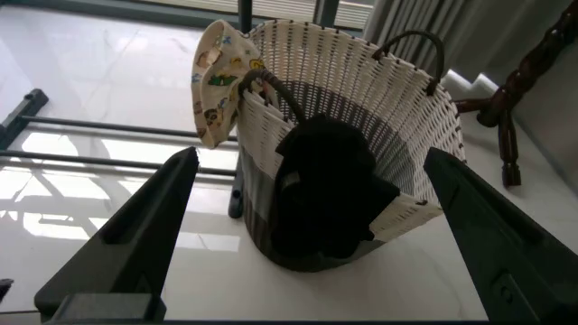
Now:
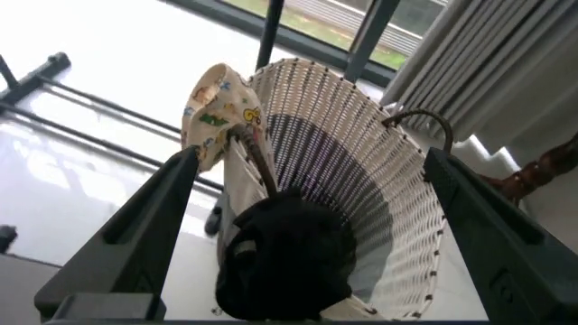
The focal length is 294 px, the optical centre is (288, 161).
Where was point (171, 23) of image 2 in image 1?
[134, 38]
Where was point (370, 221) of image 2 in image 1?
[387, 157]
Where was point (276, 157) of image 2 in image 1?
hidden
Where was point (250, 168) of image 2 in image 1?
[271, 110]
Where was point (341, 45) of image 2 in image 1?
[304, 19]
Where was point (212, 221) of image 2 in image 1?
[234, 205]
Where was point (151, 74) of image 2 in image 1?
[131, 89]
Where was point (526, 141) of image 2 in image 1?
[499, 60]
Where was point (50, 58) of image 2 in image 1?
[26, 96]
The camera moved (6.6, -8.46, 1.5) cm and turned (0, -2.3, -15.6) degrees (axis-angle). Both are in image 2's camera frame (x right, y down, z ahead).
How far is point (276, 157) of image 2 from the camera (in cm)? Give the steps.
In image 1: hidden, so can't triangulate
Depth by eye ≈ 80.8 cm
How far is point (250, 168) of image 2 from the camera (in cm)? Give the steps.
In image 1: (271, 110)
Lens distortion: small
Without the rotation = (271, 110) rotated by (0, 2.3, 15.6) degrees = (297, 109)
Shift in y = 109 - 168 = -59 px
Pixels from centre = 109 - 161 = -52 px
Depth = (focal length * move down - pixels from centre * move ahead) / shift = (294 * (-8.46) - (-52) * 1.5) / (-59) = (-2487.24 - (-78)) / (-59) = -2409.24 / (-59) = 40.8 cm
